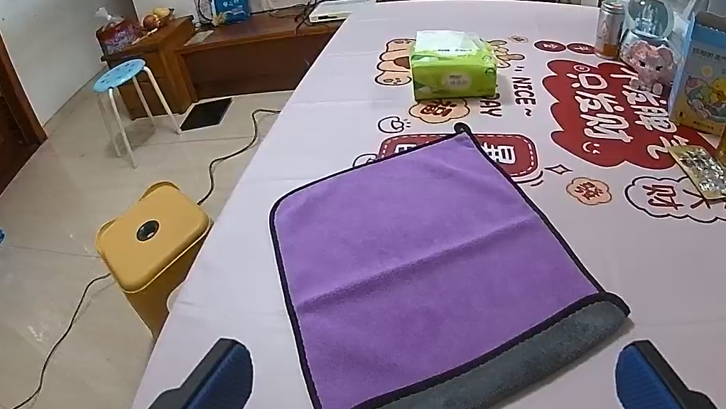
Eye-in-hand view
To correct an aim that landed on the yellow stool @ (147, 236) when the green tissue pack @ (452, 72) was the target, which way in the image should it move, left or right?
right
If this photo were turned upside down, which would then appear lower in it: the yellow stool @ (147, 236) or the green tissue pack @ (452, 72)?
the green tissue pack
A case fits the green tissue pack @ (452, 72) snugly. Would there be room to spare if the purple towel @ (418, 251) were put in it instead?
no
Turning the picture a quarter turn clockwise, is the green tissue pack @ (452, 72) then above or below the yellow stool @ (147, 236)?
below
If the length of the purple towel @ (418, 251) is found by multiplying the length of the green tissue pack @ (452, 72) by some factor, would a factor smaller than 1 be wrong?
yes
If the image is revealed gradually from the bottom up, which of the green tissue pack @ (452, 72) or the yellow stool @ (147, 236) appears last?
the green tissue pack
